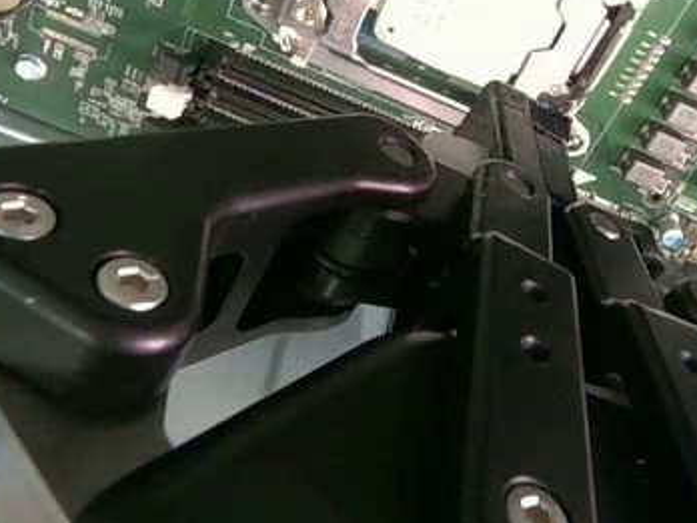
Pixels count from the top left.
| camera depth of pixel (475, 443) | 0.070 m |
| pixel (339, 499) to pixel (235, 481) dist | 0.009 m |
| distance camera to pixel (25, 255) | 0.072 m |
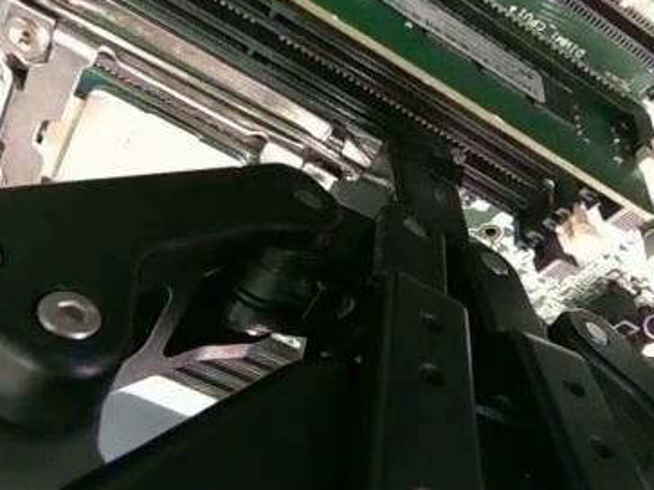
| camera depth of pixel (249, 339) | 0.109 m |
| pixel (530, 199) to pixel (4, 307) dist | 0.120 m |
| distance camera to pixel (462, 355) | 0.089 m |
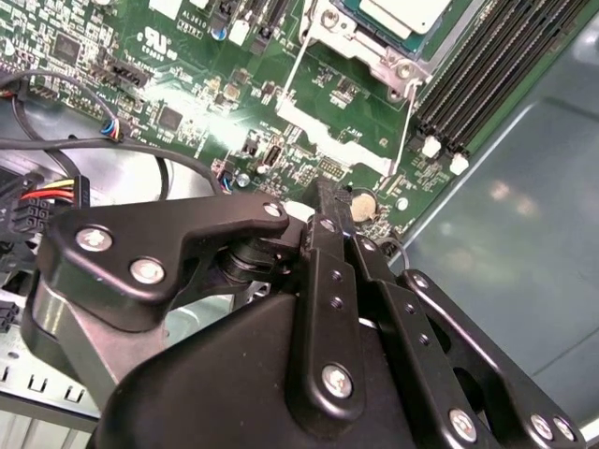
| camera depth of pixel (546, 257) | 0.152 m |
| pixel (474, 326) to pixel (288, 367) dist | 0.068 m |
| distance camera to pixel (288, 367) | 0.069 m |
